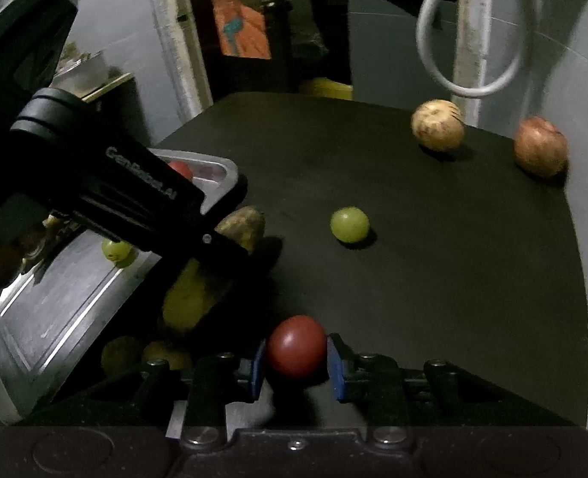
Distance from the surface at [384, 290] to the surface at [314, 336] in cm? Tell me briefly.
It's about 7.1 centimeters.
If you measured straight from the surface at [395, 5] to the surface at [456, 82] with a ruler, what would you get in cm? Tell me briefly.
They're about 42.3 centimeters apart.
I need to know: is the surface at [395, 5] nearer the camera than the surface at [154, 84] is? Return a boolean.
True
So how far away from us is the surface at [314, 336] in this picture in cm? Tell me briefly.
Around 13.9 centimeters.
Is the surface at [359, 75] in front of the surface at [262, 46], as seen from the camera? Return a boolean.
True
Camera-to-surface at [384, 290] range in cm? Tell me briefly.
Depth: 19.1 centimeters.
